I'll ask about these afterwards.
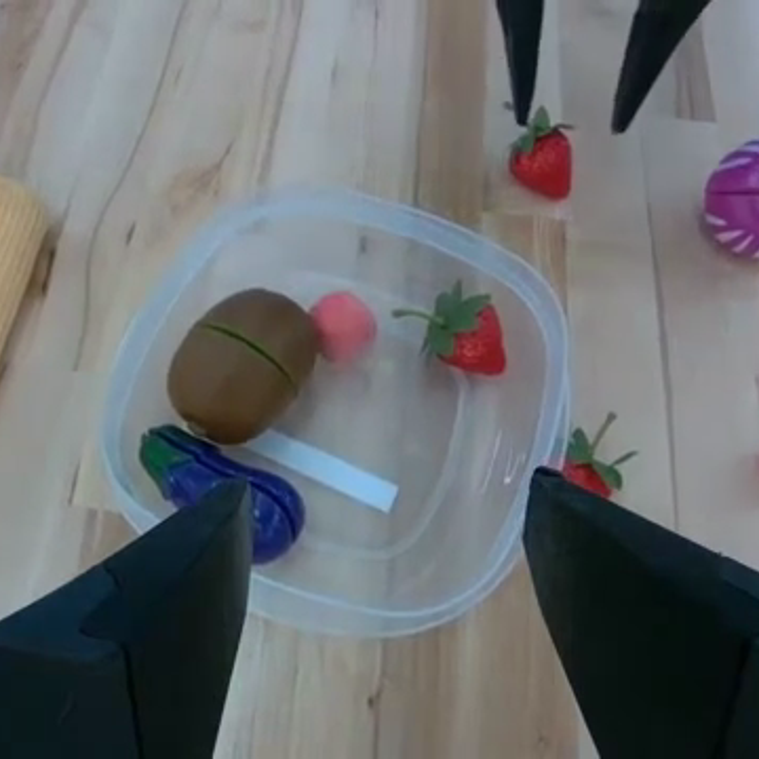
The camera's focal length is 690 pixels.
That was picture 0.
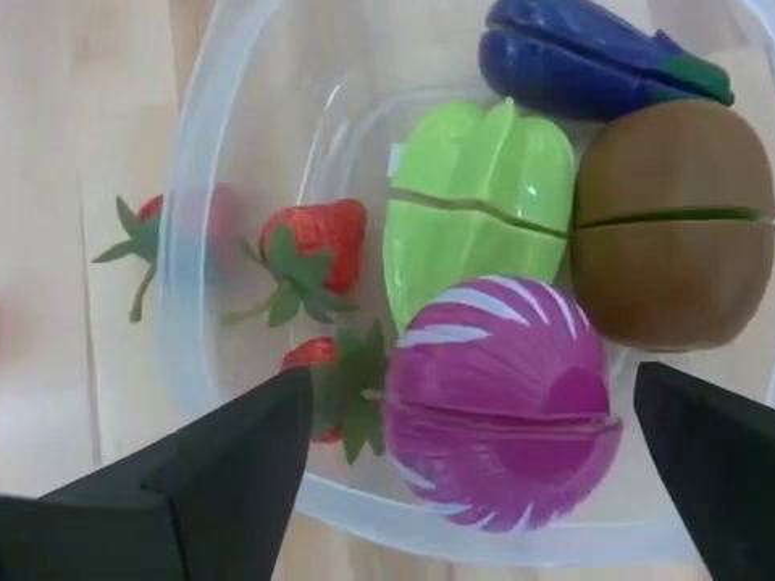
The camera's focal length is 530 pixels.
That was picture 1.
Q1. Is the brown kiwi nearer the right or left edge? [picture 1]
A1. Right

